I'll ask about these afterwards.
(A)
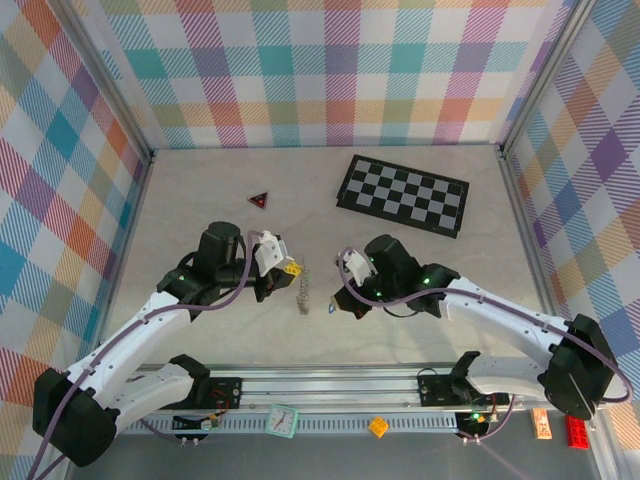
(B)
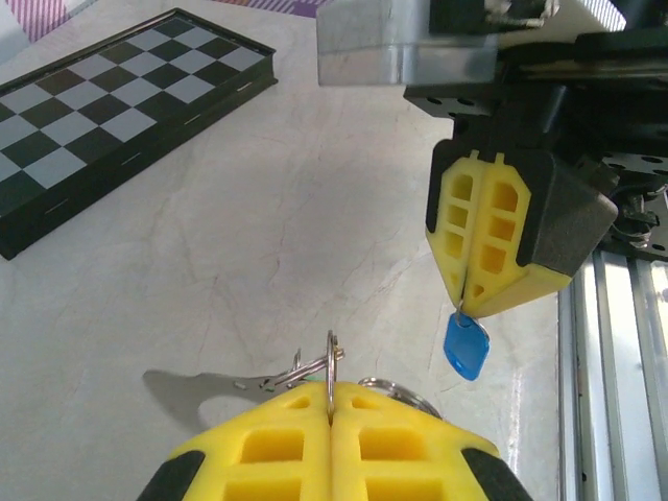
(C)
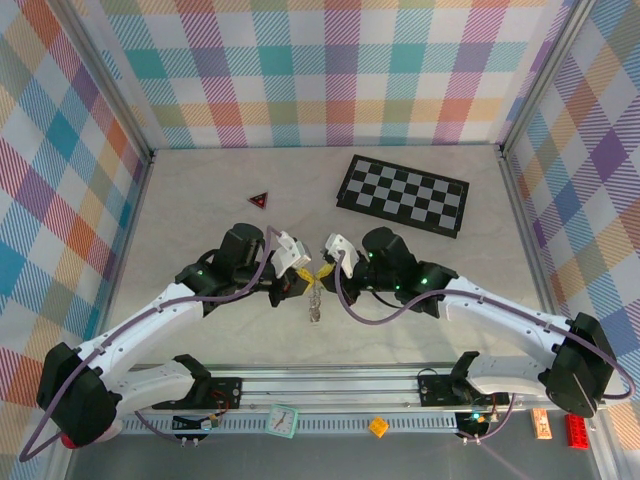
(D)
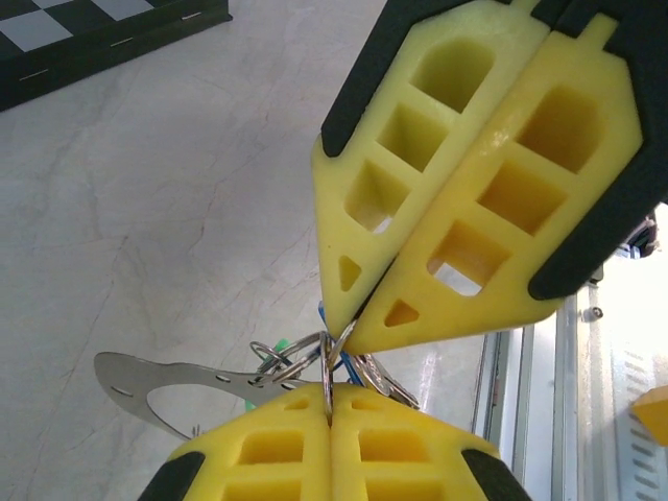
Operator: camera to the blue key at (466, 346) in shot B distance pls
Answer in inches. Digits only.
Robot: 6.7
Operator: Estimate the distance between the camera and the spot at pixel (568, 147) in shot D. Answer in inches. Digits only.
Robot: 2.5
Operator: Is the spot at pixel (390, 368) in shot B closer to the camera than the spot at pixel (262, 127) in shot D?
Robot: yes
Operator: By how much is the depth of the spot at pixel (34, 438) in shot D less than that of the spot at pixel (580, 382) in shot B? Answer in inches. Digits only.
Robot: 3.0
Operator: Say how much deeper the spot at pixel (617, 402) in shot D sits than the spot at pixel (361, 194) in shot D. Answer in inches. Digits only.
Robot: 9.4
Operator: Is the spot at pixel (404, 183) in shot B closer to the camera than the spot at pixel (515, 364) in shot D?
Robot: no
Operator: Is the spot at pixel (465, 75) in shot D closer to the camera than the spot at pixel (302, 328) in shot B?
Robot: yes
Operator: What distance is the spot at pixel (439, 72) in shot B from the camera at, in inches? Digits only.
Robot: 4.0
